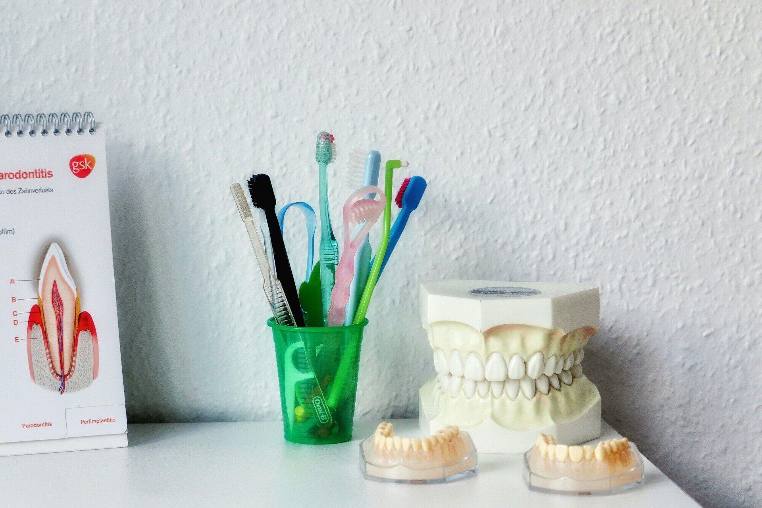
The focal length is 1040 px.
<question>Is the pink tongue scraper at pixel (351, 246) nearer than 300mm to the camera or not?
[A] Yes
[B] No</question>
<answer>[B] No</answer>
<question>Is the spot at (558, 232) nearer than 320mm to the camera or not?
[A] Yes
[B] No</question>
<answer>[B] No</answer>
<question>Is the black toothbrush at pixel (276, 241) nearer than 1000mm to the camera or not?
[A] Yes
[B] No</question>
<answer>[A] Yes</answer>
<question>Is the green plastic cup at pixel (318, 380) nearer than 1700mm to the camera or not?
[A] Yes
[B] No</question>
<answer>[A] Yes</answer>
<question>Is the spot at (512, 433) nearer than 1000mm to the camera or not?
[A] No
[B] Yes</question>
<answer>[B] Yes</answer>
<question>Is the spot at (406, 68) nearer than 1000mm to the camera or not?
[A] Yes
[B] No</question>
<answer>[A] Yes</answer>
